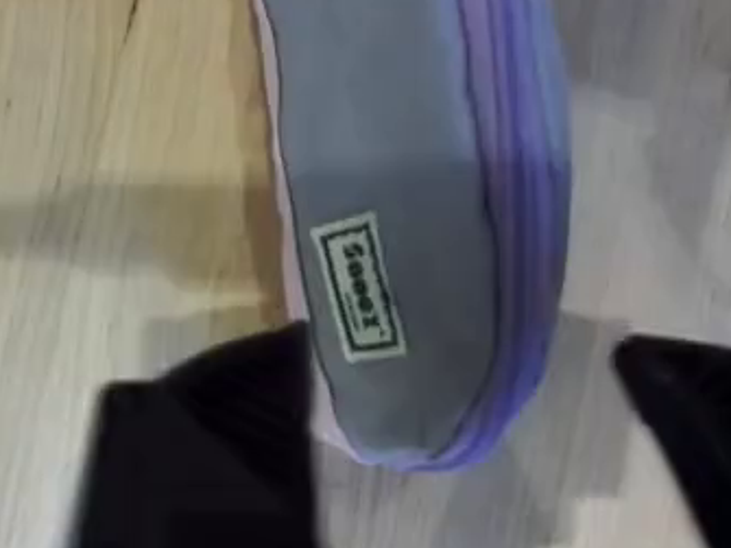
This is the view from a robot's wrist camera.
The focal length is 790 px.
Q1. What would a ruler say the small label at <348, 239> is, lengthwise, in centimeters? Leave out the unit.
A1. 3.9

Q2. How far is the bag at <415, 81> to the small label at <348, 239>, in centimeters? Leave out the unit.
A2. 4.6

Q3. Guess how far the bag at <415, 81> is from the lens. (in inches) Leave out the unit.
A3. 7.5

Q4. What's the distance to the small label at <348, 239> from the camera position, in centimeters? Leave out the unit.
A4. 21.6

